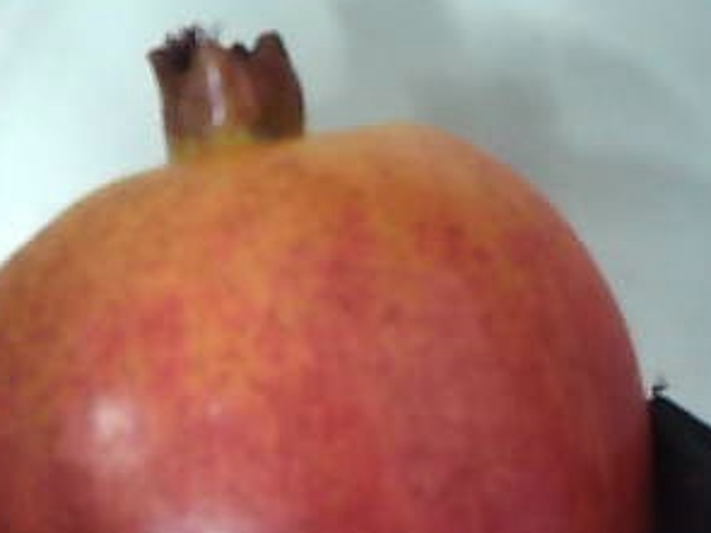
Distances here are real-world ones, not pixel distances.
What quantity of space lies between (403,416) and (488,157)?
0.03 m

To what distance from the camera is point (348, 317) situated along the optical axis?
91 mm

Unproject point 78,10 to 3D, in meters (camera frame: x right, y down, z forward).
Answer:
(-0.044, -0.040, 0.167)

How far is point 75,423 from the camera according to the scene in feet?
0.30

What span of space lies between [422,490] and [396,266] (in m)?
0.02

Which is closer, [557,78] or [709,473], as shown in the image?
[709,473]

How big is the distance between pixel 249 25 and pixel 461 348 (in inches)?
3.39

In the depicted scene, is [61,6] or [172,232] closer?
[172,232]

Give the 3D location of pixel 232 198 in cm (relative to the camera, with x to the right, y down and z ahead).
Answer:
(-1.1, -0.6, 9.7)

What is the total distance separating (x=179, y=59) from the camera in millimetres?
109

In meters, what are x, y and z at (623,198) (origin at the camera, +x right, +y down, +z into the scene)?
(0.038, -0.010, 0.155)

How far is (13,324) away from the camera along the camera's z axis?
0.326 ft

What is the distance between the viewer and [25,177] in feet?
0.57

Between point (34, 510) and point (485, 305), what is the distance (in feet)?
0.14

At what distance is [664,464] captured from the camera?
0.362 ft

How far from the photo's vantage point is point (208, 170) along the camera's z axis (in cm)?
10.1

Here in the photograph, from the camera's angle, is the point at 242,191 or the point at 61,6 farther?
the point at 61,6

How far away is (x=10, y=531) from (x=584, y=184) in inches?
3.69

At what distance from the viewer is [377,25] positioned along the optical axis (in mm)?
158

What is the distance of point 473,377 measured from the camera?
3.60 inches

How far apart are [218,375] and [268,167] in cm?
2.1
